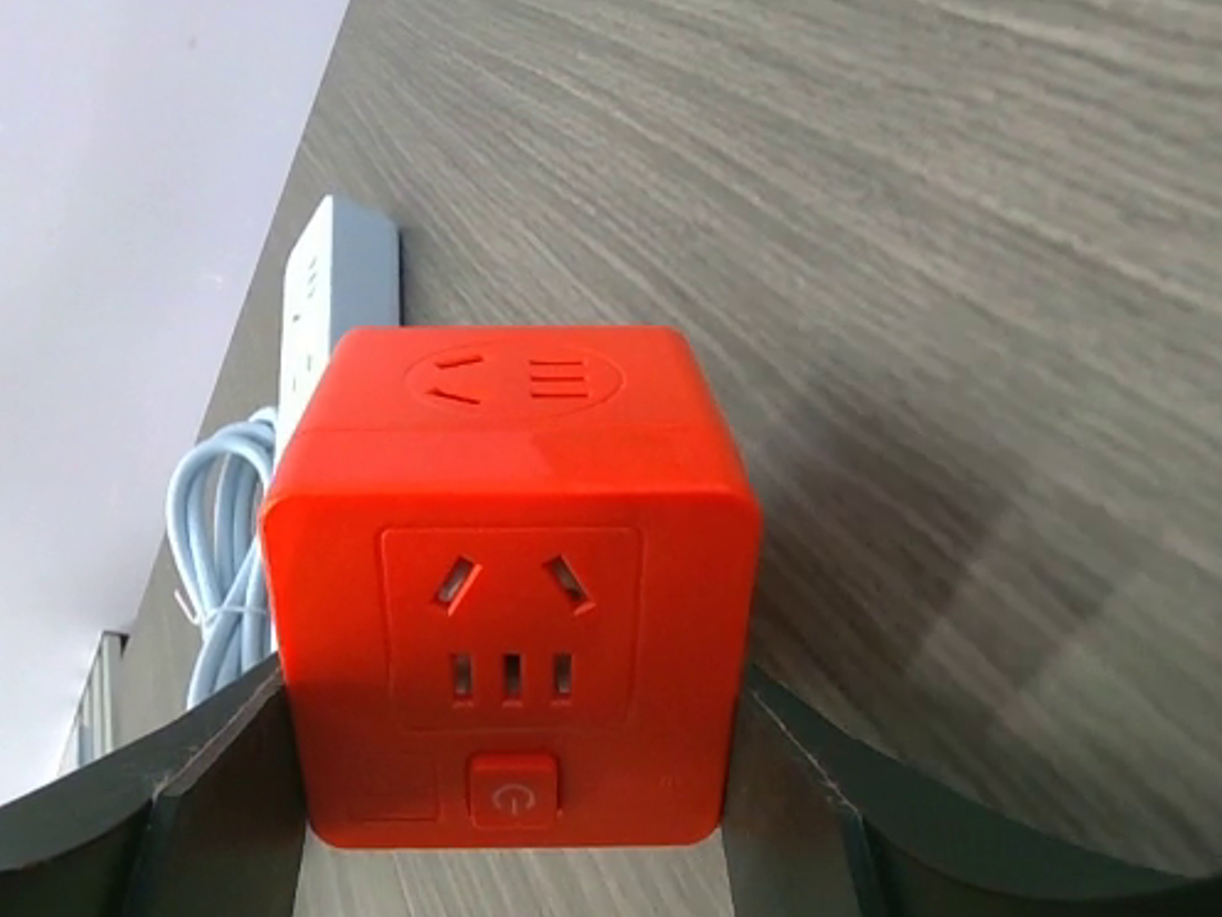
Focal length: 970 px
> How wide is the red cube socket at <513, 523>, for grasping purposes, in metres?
Something like 0.058 metres.
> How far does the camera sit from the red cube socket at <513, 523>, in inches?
Looks like 4.4 inches.
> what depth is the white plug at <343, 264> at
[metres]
0.316 metres.
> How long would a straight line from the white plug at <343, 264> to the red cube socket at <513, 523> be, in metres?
About 0.232 metres.
